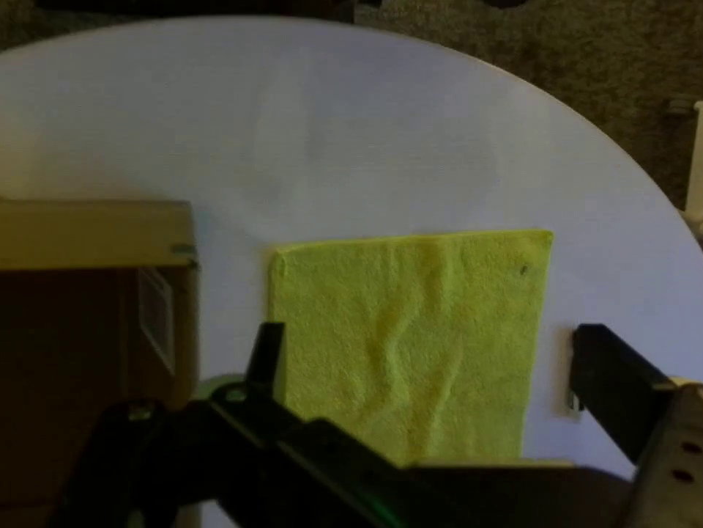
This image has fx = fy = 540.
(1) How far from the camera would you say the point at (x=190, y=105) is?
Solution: ~1.6 ft
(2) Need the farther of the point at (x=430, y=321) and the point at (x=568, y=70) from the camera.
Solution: the point at (x=568, y=70)
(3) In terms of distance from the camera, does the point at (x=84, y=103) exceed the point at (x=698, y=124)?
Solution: nope
